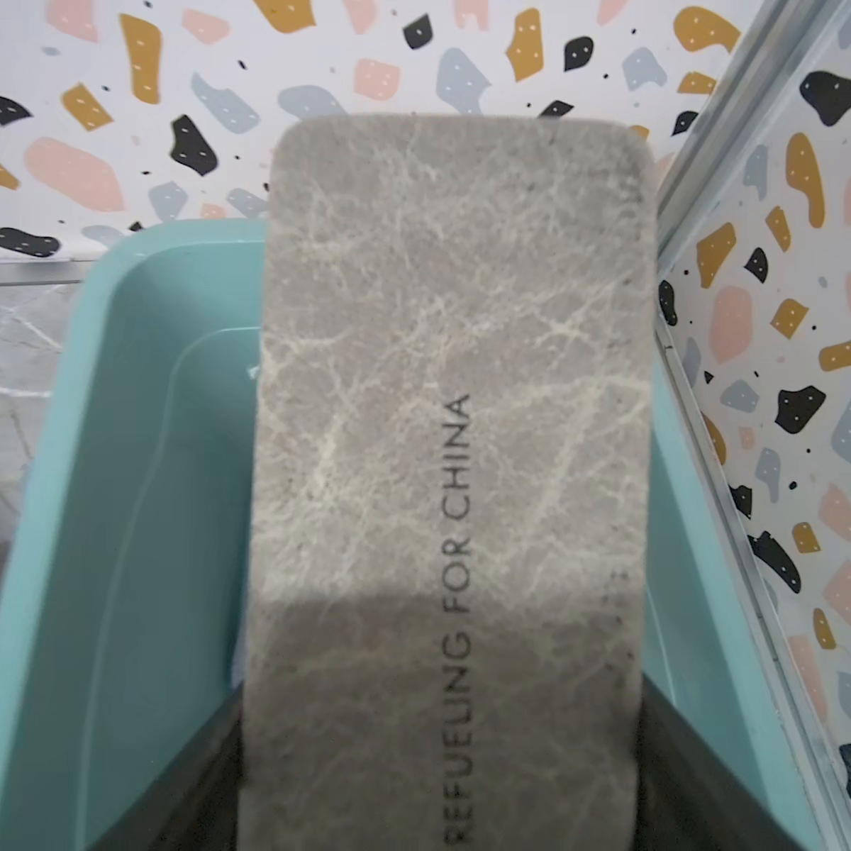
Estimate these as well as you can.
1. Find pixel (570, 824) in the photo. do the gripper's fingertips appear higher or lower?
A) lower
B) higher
B)
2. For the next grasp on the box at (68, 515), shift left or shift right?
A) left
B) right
A)
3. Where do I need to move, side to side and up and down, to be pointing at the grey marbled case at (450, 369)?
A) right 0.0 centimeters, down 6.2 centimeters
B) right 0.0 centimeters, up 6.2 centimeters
B)
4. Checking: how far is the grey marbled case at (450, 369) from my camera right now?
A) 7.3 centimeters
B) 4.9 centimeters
A)
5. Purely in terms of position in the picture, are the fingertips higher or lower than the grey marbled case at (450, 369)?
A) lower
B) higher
A)
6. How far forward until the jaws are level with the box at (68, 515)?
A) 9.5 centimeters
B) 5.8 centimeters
B)
